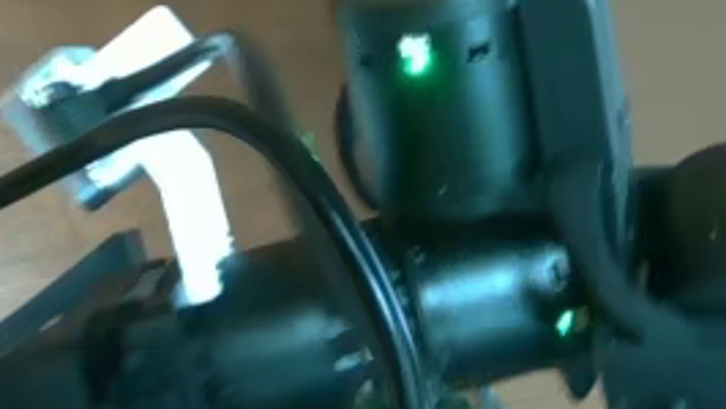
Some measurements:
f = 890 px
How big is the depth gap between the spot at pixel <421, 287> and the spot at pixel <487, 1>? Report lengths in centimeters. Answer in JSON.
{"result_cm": 4}
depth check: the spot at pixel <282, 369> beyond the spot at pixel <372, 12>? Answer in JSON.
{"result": true}
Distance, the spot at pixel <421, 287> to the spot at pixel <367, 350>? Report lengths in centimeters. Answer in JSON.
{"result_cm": 2}
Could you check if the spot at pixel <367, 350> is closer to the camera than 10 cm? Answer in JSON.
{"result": false}
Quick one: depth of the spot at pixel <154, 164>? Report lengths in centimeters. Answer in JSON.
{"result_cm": 23}
